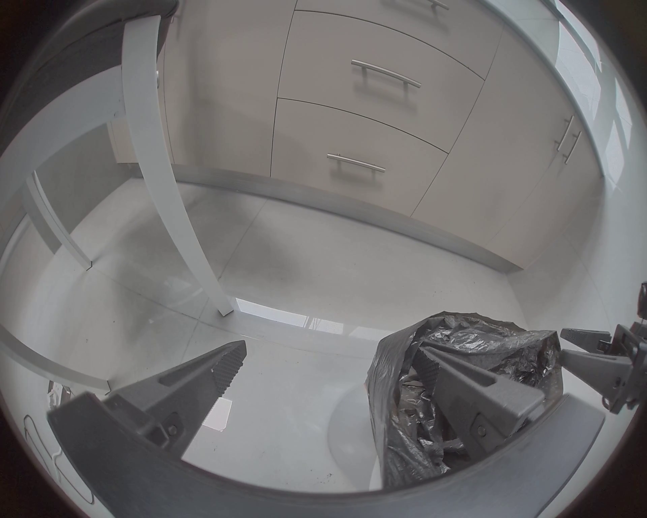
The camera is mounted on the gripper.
1. the depth at the spot at pixel 250,314 in centimetres?
33.7
2. Range to the spot at pixel 271,279 in centimetres?
40.1
3. am i right that the spot at pixel 290,413 is further from camera than the spot at pixel 271,282
Write 1 for yes and 0 for no.
0
4. Along the viewing direction, how far away is the spot at pixel 394,228 in centimetres?
63.1
